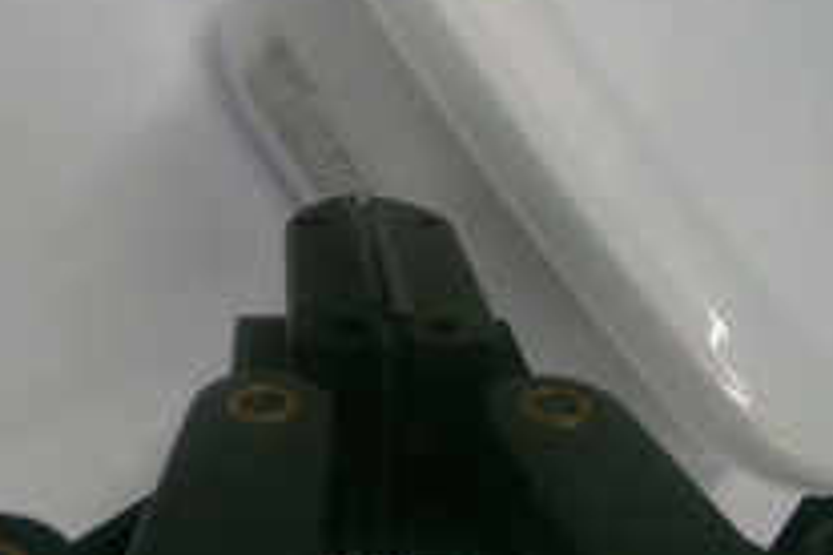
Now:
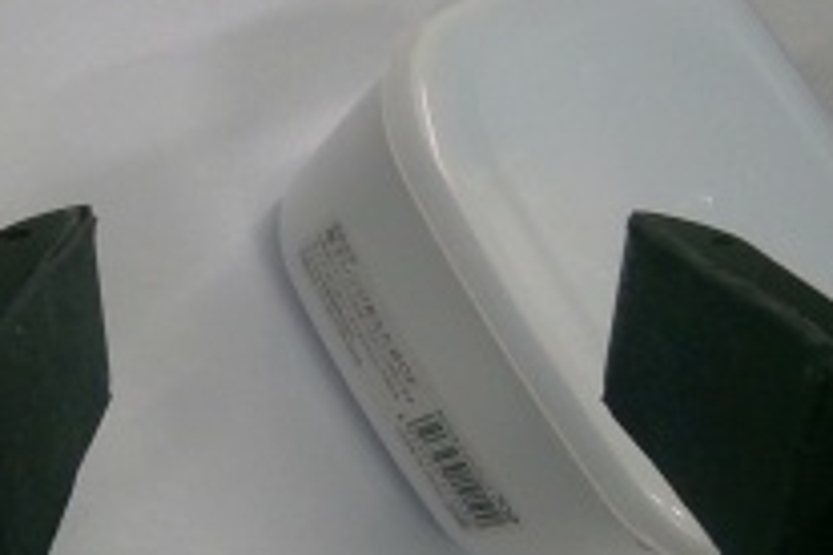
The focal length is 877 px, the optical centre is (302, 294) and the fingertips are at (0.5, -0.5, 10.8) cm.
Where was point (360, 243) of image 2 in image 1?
[308, 60]
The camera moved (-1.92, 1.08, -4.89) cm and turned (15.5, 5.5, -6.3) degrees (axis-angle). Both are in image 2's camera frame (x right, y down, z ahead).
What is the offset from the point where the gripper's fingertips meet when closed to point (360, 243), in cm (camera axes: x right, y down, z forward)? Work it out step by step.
In image 1: (308, 60)
Lens distortion: small
Corrected for the turn = (308, 60) rotated by (-15.5, -5.5, 6.3) degrees = (237, 299)
Parallax in x = 237 - 360 = -123 px
Pixels from centre = 237 - 302 = -65 px
Depth = (focal length * move right - pixels from centre * move ahead) / parallax = (877 * (-1.92) - (-65) * (-4.89)) / (-123) = (-1683.84 - 317.85) / (-123) = -2001.69 / (-123) = 16.3 cm
Right of the camera = (x - centre x) * depth / focal length = (360 - 302) * 16.3 / 877 = 1.1 cm
Down from the camera = (y - centre y) * depth / focal length = (243 - 294) * 16.3 / 877 = -0.9 cm
Offset = (right, down, depth) - fingertips = (1.1, -0.9, 16.3) - (0.5, -0.5, 10.8) = (0.6, -0.4, 5.5) cm
Between the fingers? no
